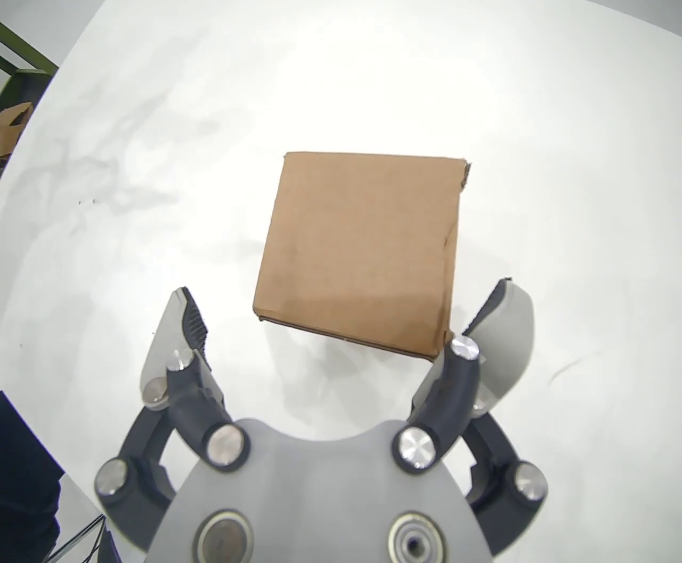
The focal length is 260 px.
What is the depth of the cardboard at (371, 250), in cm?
10.6
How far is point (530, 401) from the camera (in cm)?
15.2
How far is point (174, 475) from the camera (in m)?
0.194
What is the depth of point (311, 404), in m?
0.181
